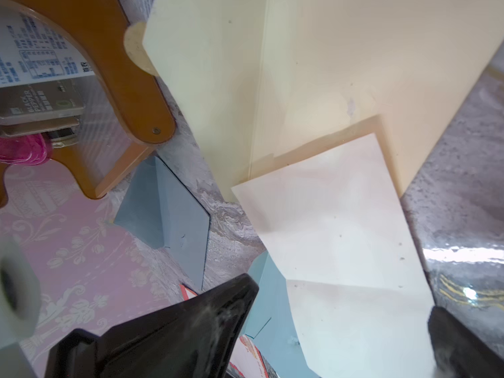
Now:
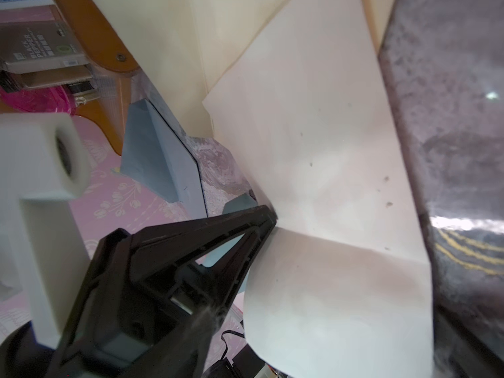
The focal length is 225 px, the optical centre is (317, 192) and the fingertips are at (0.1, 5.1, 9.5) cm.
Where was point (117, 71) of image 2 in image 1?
[149, 142]
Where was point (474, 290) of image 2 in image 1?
[464, 317]
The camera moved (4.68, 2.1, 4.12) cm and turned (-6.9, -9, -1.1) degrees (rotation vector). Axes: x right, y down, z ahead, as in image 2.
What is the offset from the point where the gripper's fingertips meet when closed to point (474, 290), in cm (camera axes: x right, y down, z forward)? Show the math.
In image 1: (464, 317)
Lens distortion: small
Corrected for the turn = (464, 317) rotated by (6.9, 9, 1.1) degrees = (506, 299)
Disparity in x = 506 - 474 = 32 px
Pixels from centre = 506 - 317 = 189 px
Depth = (focal length × move right - pixels from centre × move ahead) / disparity = (225 × 4.68 - 189 × 4.12) / 32 = (1053 - 778.68) / 32 = 274.32 / 32 = 8.6 cm
Right of the camera ≈ 6.0 cm
Down from the camera ≈ 3.5 cm
From the fingertips = (right, down, depth) - fingertips = (6.0, 3.5, 8.6) - (0.1, 5.1, 9.5) = (5.9, -1.6, -0.9) cm
Between the fingers? no
